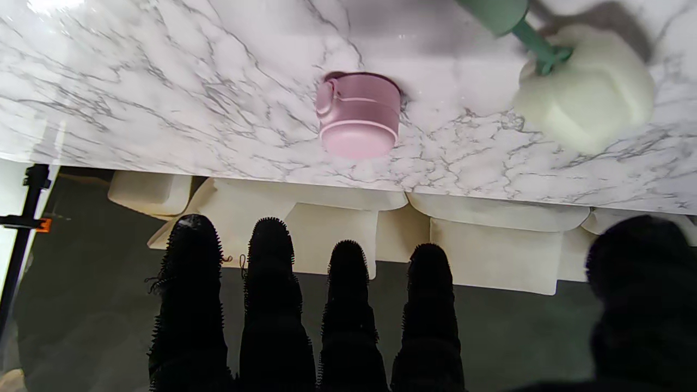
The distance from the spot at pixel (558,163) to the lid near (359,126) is 29 cm.
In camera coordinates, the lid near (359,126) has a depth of 22 cm.
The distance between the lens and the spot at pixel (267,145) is 37 cm.
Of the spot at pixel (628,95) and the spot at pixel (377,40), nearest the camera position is the spot at pixel (628,95).
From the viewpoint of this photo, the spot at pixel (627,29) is 16 cm away.
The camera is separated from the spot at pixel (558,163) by 36 cm.
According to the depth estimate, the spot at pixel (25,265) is 50 cm from the camera.
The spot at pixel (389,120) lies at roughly 22 cm from the camera.
